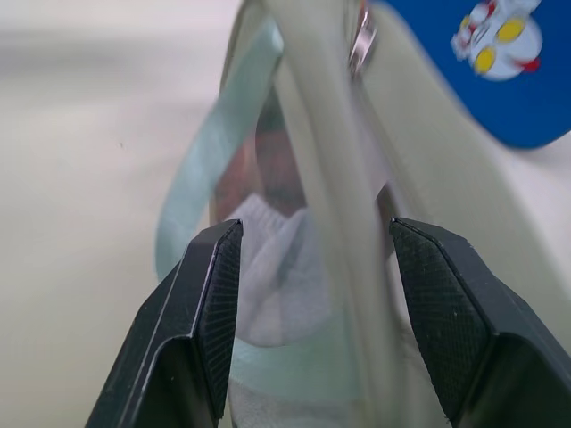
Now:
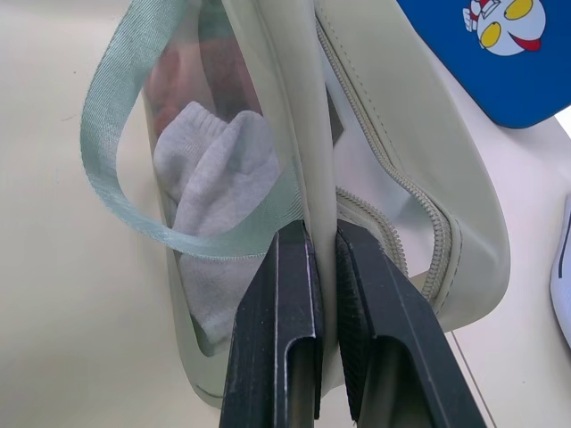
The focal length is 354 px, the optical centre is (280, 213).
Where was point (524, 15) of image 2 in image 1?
[517, 36]
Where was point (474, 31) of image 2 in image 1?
[464, 61]
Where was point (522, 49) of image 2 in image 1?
[520, 71]
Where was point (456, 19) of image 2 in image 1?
[445, 50]
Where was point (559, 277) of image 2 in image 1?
out of view
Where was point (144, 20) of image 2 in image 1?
moved
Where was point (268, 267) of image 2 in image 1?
on the gripper
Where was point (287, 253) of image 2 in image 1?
on the gripper
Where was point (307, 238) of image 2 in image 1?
on the gripper
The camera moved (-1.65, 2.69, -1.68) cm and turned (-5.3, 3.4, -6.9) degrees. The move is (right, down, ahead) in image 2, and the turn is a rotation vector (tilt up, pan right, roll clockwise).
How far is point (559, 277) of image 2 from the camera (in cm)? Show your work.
Same point in image 1: out of view, so can't triangulate
Estimated depth ≈ 33.1 cm
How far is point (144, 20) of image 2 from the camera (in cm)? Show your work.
Same point in image 1: it moved, so can't triangulate
Estimated depth ≈ 12.9 cm
